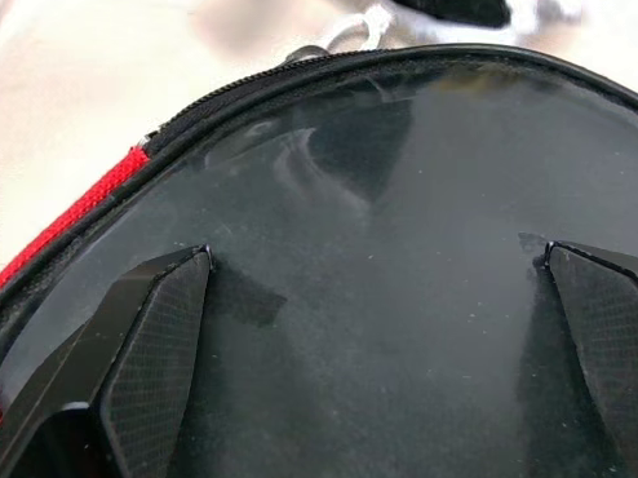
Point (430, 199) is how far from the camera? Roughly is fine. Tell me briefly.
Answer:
Measured from the camera, point (430, 199) is 11 centimetres away.
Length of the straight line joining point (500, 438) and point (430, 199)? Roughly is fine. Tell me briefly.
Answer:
Going straight from point (500, 438) to point (430, 199) covers 5 centimetres.
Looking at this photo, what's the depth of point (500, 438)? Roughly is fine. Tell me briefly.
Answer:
From where the picture was taken, point (500, 438) is about 9 centimetres away.
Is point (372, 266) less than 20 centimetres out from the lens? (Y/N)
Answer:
Y.
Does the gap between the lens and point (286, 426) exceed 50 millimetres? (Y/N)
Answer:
Y.
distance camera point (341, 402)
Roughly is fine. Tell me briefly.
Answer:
Point (341, 402) has a depth from the camera of 9 centimetres.
